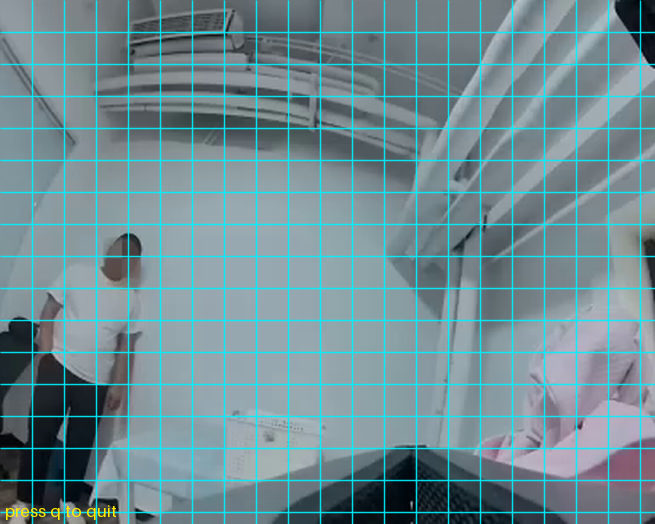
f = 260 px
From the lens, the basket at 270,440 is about 795mm away.
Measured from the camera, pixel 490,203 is 943mm away.
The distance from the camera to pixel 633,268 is 471mm.
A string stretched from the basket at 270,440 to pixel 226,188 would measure 1561mm.
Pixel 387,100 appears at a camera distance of 1727mm.
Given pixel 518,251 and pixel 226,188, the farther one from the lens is pixel 226,188.
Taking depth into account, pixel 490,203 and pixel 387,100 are 1213mm apart.
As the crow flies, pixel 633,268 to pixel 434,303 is 1100mm.
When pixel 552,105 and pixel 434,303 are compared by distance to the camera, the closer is pixel 552,105.
